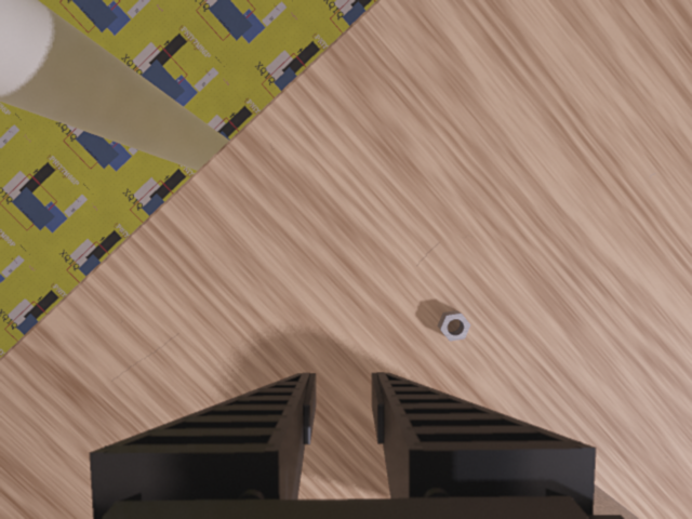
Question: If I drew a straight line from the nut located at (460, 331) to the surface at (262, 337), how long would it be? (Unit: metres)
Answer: About 0.123 m

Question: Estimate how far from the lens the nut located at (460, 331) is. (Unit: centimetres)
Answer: About 23.8 cm

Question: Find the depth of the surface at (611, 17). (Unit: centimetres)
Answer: About 22.6 cm

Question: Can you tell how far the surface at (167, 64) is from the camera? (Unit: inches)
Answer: About 42.7 in

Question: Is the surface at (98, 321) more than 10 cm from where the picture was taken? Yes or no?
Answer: Yes

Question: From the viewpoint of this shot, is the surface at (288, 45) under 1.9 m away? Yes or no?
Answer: Yes

